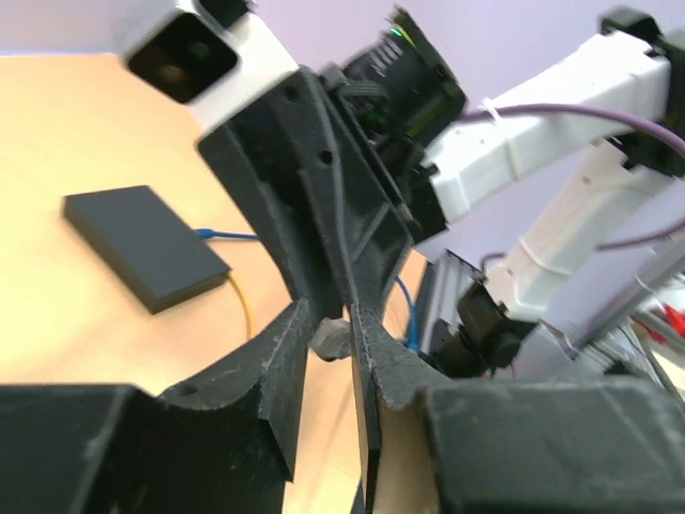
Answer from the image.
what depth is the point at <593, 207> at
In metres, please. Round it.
Depth: 0.39 metres.

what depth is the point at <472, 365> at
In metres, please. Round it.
Depth: 0.52 metres.

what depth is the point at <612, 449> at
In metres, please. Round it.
Depth: 0.03 metres.

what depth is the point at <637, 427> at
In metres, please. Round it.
Depth: 0.03 metres.

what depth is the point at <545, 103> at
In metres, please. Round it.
Depth: 0.30 metres.

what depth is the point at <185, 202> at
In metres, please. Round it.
Depth: 0.56 metres.

